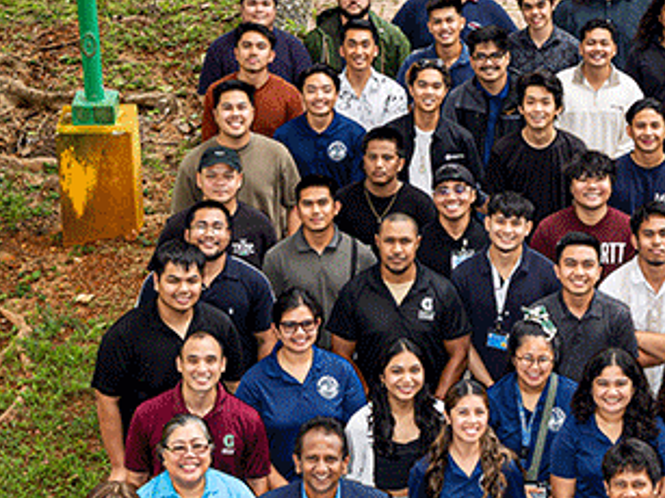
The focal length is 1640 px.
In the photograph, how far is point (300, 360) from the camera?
703 centimetres

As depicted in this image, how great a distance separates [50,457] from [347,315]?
3.02 meters

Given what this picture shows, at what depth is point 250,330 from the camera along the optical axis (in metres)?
7.69

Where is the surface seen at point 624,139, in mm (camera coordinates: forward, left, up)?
(9263, -1650, 619)

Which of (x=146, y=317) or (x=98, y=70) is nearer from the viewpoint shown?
(x=146, y=317)

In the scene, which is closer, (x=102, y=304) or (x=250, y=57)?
(x=250, y=57)

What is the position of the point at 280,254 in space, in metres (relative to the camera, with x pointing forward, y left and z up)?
(7.94, 0.25, -0.03)

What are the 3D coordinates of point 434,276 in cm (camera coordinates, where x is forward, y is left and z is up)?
(748, -46, -12)

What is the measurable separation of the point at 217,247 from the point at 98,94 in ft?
14.1

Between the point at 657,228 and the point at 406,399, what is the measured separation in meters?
1.54

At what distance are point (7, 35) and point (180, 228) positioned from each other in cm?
796

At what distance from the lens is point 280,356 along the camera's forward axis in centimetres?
704

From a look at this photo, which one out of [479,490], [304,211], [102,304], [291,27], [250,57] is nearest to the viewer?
[479,490]

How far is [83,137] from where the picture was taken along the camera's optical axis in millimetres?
11713

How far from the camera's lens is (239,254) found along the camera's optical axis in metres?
8.25

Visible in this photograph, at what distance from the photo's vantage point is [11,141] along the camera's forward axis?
44.9 ft

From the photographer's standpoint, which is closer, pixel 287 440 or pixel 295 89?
pixel 287 440

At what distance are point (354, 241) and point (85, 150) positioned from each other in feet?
14.1

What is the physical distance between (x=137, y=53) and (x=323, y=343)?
7355 millimetres

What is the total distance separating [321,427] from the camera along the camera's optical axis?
6250 mm

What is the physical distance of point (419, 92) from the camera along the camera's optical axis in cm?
882

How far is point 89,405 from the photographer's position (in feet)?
33.7

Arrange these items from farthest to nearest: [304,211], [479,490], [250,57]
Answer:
[250,57] → [304,211] → [479,490]
